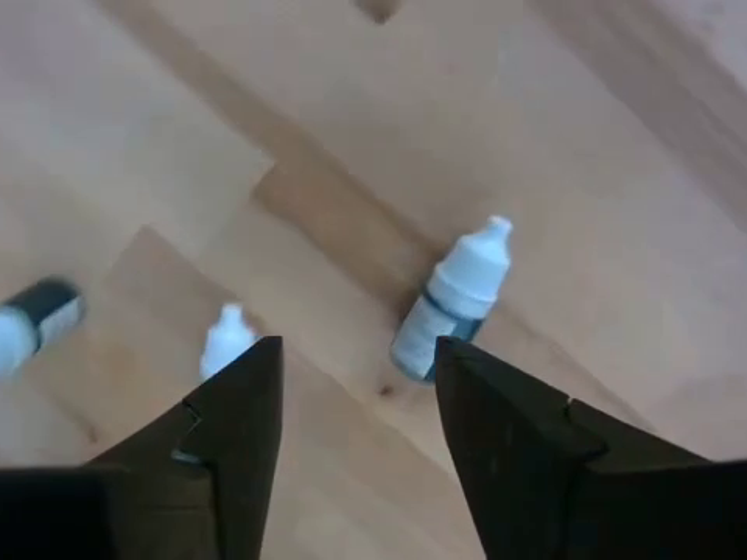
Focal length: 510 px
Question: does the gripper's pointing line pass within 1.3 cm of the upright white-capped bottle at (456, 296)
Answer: No

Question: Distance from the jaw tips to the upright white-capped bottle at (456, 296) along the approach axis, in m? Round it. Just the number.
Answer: 0.03

